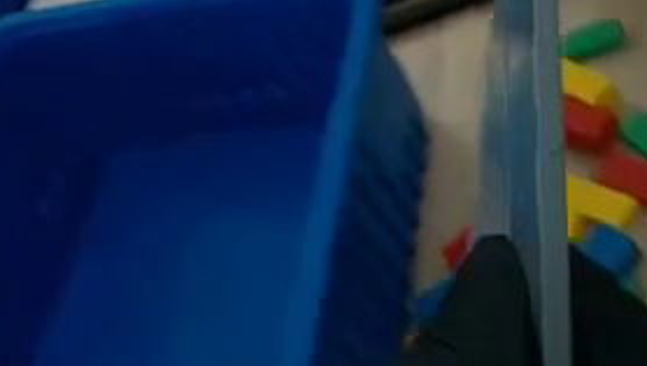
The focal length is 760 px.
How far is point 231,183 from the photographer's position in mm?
836

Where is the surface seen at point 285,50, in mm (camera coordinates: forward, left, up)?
(749, 35, 130)

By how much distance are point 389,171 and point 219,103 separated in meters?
0.28

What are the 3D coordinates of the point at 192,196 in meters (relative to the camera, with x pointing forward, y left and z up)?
(0.852, 0.137, -0.014)

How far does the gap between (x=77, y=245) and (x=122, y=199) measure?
6.7cm

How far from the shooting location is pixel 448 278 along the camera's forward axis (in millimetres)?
658

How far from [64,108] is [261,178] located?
0.780 feet

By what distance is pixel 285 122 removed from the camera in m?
0.84

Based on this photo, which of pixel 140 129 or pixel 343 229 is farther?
pixel 140 129

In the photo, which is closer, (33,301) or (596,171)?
(596,171)

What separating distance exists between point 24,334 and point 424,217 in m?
0.41

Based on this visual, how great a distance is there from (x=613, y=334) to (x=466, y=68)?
2.396 feet

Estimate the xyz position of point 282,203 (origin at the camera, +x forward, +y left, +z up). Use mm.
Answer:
(787, 38, -21)

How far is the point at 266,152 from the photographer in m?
0.84

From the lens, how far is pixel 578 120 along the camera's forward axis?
0.62 m

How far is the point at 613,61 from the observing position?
0.66m

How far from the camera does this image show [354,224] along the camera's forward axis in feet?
1.80

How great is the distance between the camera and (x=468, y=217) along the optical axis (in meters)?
0.68

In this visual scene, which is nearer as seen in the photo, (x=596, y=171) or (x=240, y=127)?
(x=596, y=171)

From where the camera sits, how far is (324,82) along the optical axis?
0.77 metres
